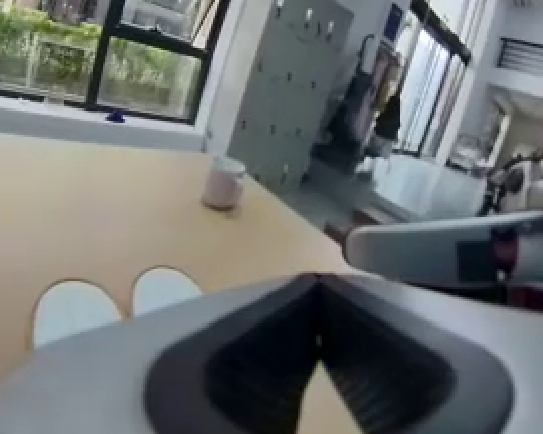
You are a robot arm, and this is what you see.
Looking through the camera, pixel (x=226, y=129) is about 2.25 m away.
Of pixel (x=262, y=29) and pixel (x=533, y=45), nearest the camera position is pixel (x=262, y=29).
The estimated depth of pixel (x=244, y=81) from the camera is 2.05 m.
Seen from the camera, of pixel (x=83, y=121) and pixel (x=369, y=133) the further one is pixel (x=369, y=133).
